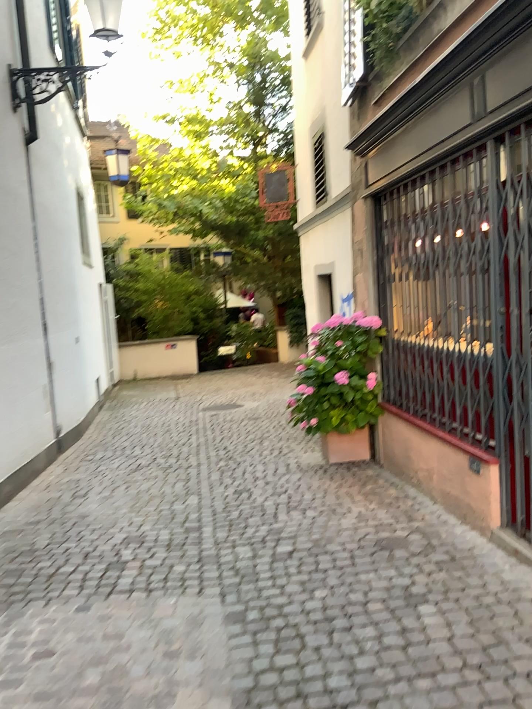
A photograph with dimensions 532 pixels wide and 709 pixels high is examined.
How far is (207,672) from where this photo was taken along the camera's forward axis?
2.29m

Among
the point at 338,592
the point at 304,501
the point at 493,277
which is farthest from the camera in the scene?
the point at 304,501

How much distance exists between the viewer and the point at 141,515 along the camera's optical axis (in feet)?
13.8

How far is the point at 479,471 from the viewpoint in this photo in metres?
3.30

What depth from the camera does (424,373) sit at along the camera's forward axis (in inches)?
161

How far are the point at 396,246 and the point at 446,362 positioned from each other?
1.11 metres

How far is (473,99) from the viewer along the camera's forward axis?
301 centimetres

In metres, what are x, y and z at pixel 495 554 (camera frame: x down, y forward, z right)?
(1.08, 3.09, 1.21)

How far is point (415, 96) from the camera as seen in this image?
137 inches

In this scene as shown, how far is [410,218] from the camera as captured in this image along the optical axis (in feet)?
13.3

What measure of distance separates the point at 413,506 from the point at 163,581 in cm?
173

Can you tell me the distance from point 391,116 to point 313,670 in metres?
3.28

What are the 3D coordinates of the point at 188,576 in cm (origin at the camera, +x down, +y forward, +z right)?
(123, 318, -41)

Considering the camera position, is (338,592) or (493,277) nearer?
(338,592)

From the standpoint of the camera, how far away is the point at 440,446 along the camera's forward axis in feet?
12.6

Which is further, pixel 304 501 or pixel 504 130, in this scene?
pixel 304 501

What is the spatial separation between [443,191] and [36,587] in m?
3.20

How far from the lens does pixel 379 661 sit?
2264 millimetres

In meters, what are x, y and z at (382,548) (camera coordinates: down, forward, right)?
(1.13, 3.32, 0.66)

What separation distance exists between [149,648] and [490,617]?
4.74ft

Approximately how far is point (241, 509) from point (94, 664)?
6.31 feet

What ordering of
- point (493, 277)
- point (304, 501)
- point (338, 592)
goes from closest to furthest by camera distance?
point (338, 592), point (493, 277), point (304, 501)
